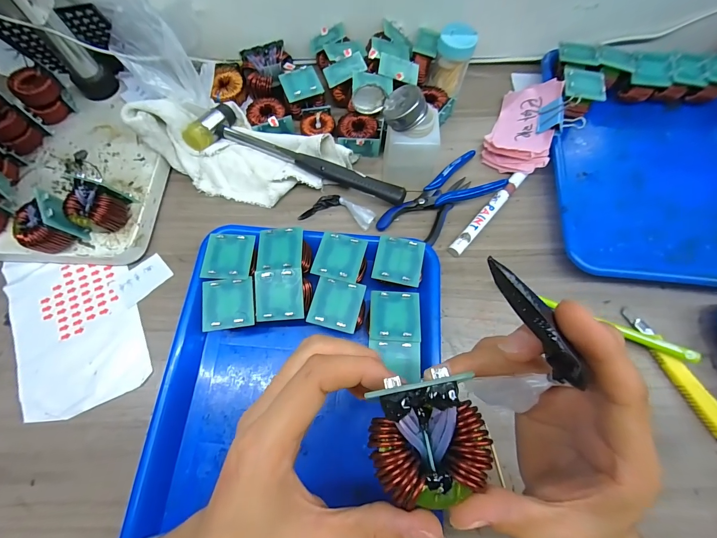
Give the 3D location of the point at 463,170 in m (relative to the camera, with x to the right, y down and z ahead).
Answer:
(0.131, -0.122, 0.404)

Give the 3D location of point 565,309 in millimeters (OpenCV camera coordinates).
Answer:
(70, 14, 110)

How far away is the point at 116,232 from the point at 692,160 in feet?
2.291

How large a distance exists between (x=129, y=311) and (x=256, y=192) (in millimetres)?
187

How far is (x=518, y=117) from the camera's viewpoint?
16.71 inches

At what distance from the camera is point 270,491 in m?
0.124

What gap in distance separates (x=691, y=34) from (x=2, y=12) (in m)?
0.784

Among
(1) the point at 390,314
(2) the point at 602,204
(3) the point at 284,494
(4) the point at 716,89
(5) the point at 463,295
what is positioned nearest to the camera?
(3) the point at 284,494

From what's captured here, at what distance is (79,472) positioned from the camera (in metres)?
0.292

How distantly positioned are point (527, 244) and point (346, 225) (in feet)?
0.691

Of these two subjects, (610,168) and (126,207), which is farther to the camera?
(610,168)

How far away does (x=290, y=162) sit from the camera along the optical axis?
0.388 meters

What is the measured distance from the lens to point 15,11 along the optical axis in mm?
300

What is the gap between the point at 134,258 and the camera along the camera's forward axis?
0.355 meters

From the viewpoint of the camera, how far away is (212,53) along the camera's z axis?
1.502ft

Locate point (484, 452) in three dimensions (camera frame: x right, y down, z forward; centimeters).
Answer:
(4.9, 7.1, 12.7)

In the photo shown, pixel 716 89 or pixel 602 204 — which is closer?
pixel 602 204

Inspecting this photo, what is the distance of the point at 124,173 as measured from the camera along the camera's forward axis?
0.373 m

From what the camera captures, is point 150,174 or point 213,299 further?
point 150,174

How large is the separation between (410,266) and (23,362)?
0.396 meters

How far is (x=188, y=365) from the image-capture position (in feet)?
1.015

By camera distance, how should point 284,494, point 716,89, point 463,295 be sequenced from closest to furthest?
point 284,494 < point 463,295 < point 716,89

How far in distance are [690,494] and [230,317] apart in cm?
43.8
